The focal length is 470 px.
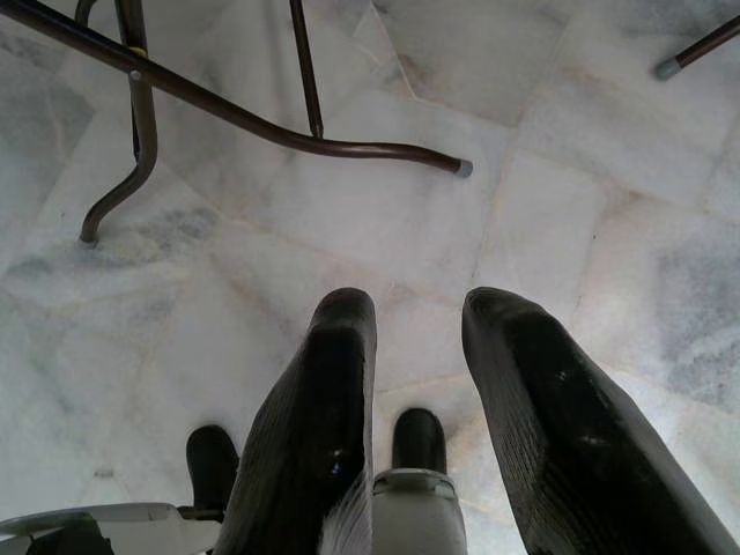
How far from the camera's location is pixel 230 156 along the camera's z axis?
2.523 feet

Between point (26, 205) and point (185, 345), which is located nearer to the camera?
point (185, 345)

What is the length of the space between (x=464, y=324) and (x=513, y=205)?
0.624 meters

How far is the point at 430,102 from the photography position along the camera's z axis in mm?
743

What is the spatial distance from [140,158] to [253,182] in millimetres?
196

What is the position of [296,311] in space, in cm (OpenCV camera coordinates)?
(-11.1, 5.4, 69.8)

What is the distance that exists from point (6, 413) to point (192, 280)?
35.6 cm

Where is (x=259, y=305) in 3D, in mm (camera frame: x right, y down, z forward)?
(-168, 46, 707)

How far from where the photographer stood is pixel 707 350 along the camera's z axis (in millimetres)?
619

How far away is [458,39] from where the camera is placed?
762mm

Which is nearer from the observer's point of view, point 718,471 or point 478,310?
point 478,310

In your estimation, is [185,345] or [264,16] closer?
[185,345]

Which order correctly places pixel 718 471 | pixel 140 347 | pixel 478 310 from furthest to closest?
1. pixel 140 347
2. pixel 718 471
3. pixel 478 310

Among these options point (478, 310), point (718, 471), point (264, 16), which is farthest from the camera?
point (264, 16)

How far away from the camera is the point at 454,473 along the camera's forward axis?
61.8cm

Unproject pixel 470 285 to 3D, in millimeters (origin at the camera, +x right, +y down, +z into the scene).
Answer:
(142, 14, 671)

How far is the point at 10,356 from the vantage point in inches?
29.45

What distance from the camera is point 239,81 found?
81.4 centimetres

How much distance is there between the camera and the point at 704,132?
676 millimetres

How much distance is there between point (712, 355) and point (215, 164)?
0.779 metres

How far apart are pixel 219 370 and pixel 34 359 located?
31.4 cm

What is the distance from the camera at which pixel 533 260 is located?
669mm

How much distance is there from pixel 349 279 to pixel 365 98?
301 millimetres
